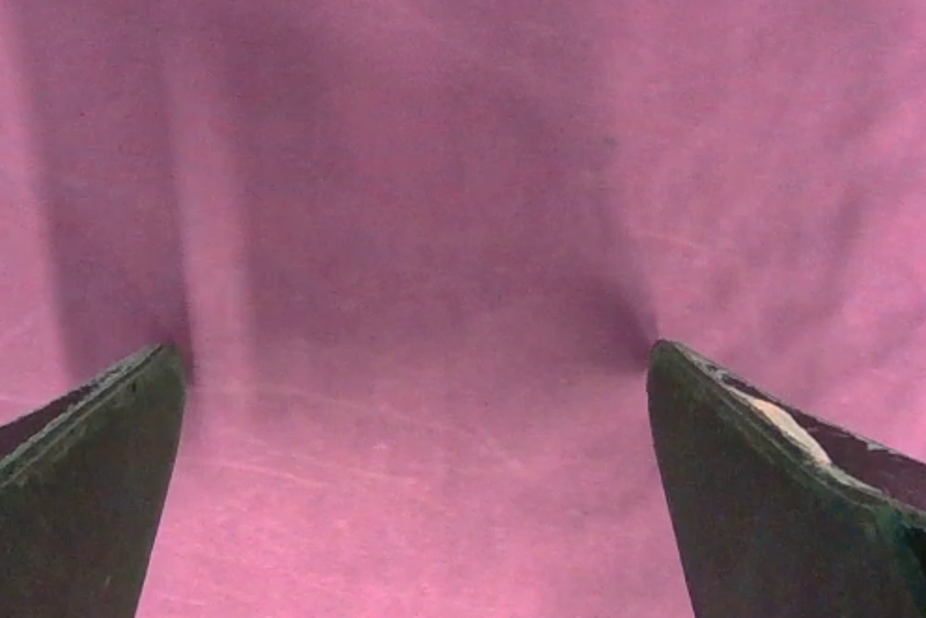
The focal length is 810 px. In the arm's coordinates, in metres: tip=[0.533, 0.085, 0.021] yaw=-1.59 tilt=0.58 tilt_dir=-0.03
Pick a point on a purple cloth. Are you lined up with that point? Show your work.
Purple cloth: pixel (383, 98)
Spot straight below the gripper: (411, 353)
Gap right in the picture ≈ -0.004 m
Gap up in the picture ≈ 0.048 m
Picture right, in the arm's axes = (cos(yaw), sin(yaw)) = (cos(-1.59), sin(-1.59)) = (-0.019, -1.000)
Picture up, in the arm's axes = (-sin(yaw), cos(yaw)) = (1.000, -0.019)
Move = gap right · picture right + gap up · picture up = -0.004 · (-0.019, -1.000) + 0.048 · (1.000, -0.019) = (0.048, 0.003) m
Goal = tip + move = (0.533, 0.085) + (0.048, 0.003) = (0.581, 0.088) m
Length of the move = √(0.048² + 0.003²) = 0.048 m
Lined up (within 0.02 m)? 0.048 ≥ 0.02, so no
